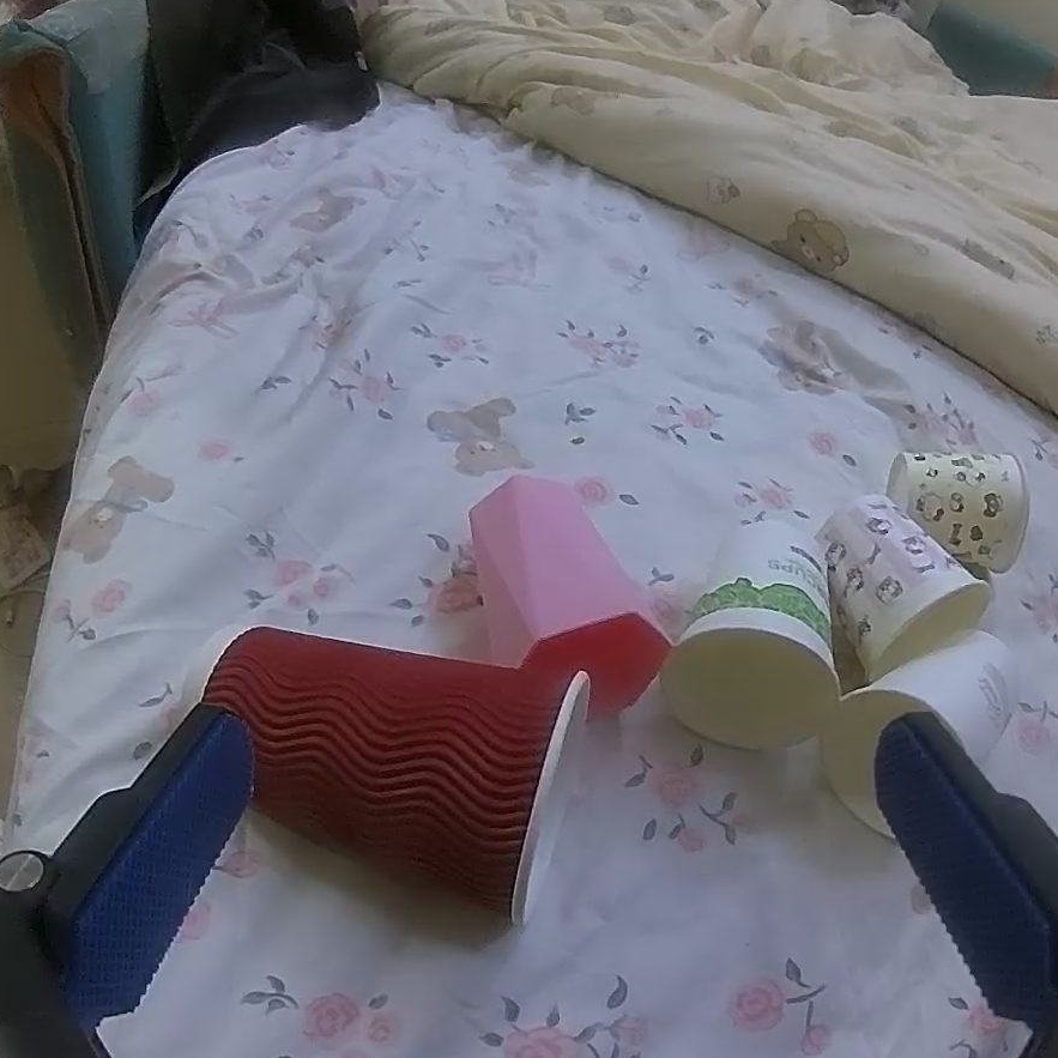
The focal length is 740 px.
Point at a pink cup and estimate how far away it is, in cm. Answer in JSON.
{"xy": [560, 602], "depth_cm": 26.5}
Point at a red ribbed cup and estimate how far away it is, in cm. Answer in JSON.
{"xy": [421, 763], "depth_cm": 20.1}
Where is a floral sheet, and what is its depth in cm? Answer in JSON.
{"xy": [733, 1040], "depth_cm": 20.5}
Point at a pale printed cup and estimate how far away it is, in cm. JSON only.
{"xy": [973, 499], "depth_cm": 35.2}
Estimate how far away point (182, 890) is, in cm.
8.4
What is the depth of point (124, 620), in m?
0.27
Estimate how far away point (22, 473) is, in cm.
88.7
